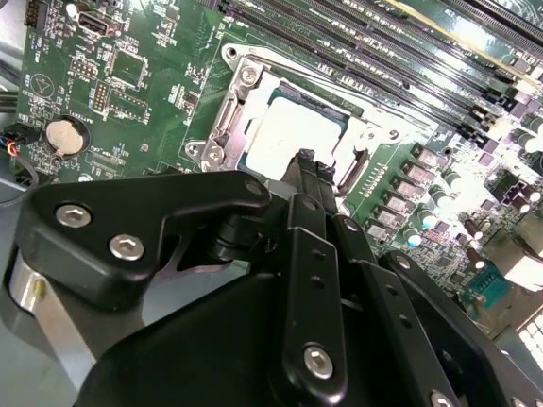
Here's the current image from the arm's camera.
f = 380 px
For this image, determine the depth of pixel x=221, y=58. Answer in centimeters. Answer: 18.6 cm.
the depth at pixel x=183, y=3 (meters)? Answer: 0.176 m.
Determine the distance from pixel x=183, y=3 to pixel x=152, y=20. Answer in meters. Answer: 0.018 m.
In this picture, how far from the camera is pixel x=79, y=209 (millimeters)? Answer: 75 mm.
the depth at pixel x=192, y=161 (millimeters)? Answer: 213 mm.
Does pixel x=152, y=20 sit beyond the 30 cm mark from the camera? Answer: No.
